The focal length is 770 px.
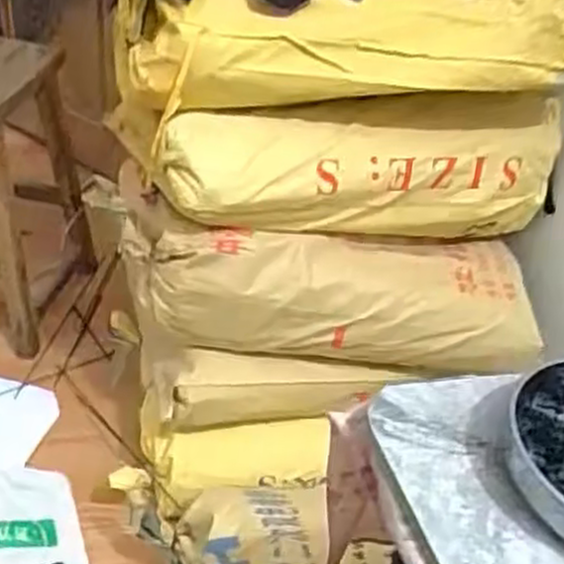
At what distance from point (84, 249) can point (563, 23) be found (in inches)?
45.64

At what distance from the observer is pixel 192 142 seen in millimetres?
1079

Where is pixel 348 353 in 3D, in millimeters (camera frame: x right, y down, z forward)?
(103, 116, 1217)

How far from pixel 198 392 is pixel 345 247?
311 millimetres

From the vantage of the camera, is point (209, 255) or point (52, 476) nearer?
point (209, 255)

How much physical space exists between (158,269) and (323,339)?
10.80 inches

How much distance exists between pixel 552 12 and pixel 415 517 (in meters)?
0.912

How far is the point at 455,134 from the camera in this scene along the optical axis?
116.7 centimetres

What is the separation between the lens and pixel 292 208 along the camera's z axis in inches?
43.25

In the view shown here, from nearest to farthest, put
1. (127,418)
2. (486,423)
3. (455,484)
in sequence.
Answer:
1. (455,484)
2. (486,423)
3. (127,418)

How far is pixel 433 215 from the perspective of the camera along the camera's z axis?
1210 mm

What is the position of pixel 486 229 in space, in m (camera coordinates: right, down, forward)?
(0.324, -0.077, 1.291)

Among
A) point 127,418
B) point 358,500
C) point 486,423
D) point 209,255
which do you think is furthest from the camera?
point 127,418

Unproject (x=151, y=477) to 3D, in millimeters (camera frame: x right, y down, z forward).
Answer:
(-218, 326, 1243)

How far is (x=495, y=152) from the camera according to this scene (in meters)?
1.194

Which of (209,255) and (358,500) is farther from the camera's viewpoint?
(209,255)

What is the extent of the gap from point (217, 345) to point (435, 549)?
84.1cm

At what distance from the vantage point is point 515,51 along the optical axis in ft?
3.549

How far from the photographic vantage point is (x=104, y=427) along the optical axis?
1.434 metres

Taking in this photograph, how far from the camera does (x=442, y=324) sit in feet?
3.990

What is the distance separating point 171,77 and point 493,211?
0.539m

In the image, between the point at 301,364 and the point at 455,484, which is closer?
the point at 455,484

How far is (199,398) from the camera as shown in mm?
1161
